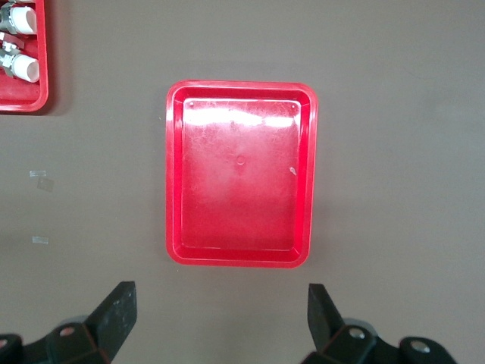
1. Distance and direction, both horizontal and vertical, from the gripper's aim to the plain red tray at <241, 138> (millimeters)?
right 9, up 98
2. Give me the depth of the plain red tray at <241, 138>. Answer in millimeters.
547
